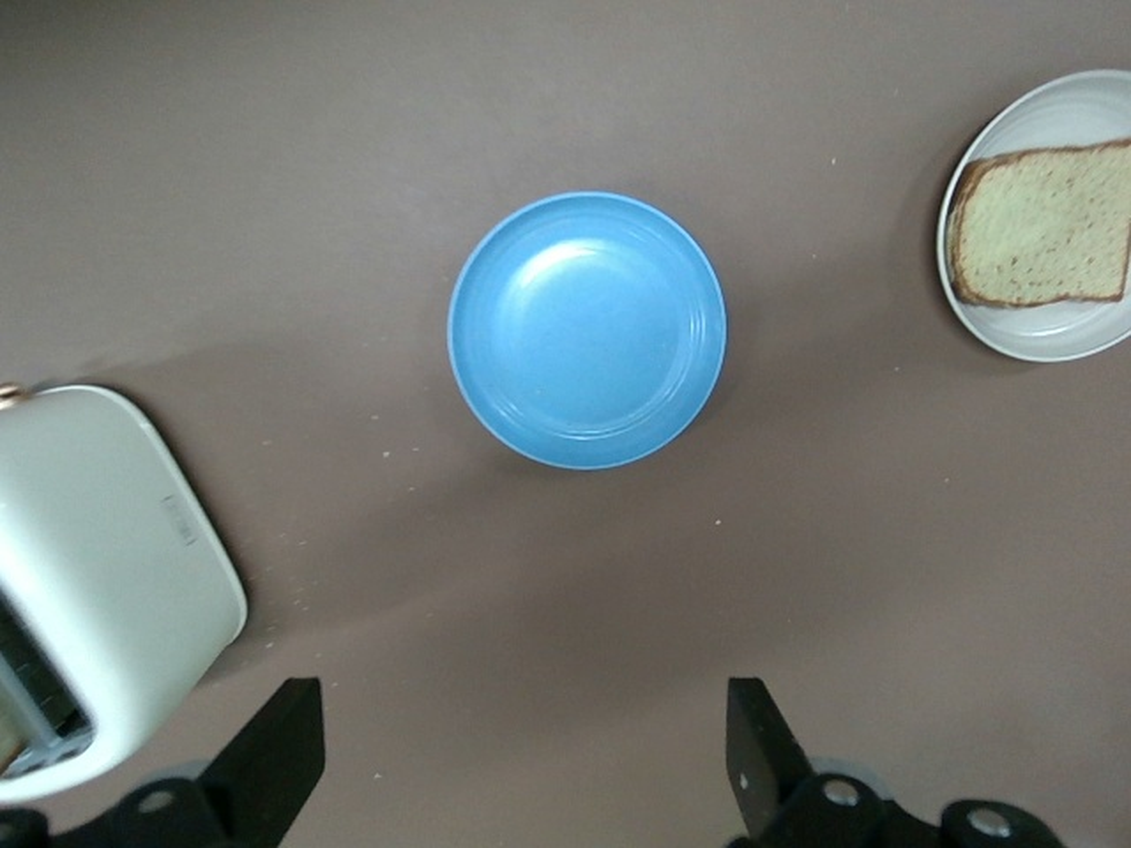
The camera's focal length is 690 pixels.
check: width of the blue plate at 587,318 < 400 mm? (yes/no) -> Yes
